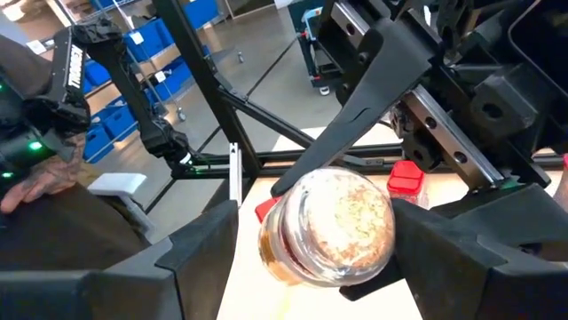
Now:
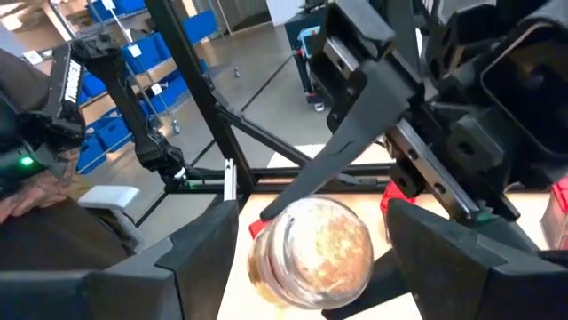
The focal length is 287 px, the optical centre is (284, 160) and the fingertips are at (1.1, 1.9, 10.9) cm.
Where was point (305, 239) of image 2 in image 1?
[323, 211]
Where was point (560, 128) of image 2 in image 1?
out of view
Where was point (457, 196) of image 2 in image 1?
[480, 164]
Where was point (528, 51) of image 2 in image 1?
out of view
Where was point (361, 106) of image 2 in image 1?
[376, 70]
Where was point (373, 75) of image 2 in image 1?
[389, 33]
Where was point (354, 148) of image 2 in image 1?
[370, 114]
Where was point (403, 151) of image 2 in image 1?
[420, 120]
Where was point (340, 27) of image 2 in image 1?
out of view
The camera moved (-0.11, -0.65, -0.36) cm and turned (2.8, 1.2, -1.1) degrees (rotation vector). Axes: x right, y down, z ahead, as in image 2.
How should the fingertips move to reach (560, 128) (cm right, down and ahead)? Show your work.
Same point in image 1: out of view, so can't triangulate
Estimated depth ≈ 10.6 cm
Right of the camera = (x − centre x) × depth ÷ focal length = (560 − 284) × 10.6 ÷ 287 = 10.2 cm
Down from the camera = (y − centre y) × depth ÷ focal length = (128 − 160) × 10.6 ÷ 287 = -1.2 cm
From the fingertips = (right, down, depth) − fingertips = (10.2, -1.2, 10.6) − (1.1, 1.9, 10.9) = (9.1, -3.1, -0.3) cm
Would the fingertips close on that exact spot? no
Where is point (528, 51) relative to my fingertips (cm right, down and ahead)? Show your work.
Same point in image 1: out of view, so can't triangulate
Estimated depth ≈ 10.1 cm
Right of the camera = (x − centre x) × depth ÷ focal length = (528 − 284) × 10.1 ÷ 287 = 8.6 cm
Down from the camera = (y − centre y) × depth ÷ focal length = (51 − 160) × 10.1 ÷ 287 = -3.8 cm
From the fingertips = (right, down, depth) − fingertips = (8.6, -3.8, 10.1) − (1.1, 1.9, 10.9) = (7.5, -5.7, -0.8) cm
Would the fingertips close on that exact spot? no
